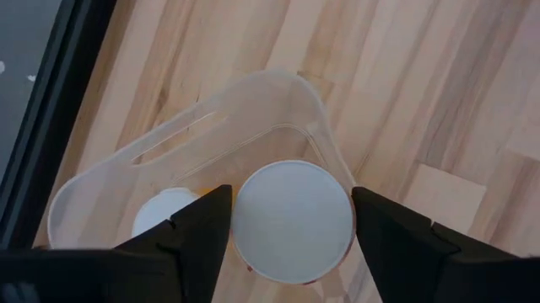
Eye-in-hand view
Query: In the real world, how wide is the wide white cap (cm)? A rough figure will do. Number only.
Result: 4
Query: Can you tell how far the wide white cap is from the camera (cm)? A rough figure will do. Number only.
Result: 10
